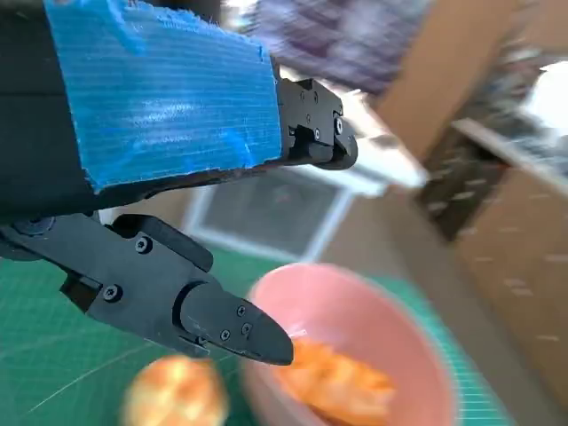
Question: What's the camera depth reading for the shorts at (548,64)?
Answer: can't see any shorts

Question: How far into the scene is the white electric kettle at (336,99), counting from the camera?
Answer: not found

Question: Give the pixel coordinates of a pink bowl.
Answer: (355,311)

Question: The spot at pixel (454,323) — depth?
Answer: about 1.91 m

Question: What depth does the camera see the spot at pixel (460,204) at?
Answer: about 2.69 m

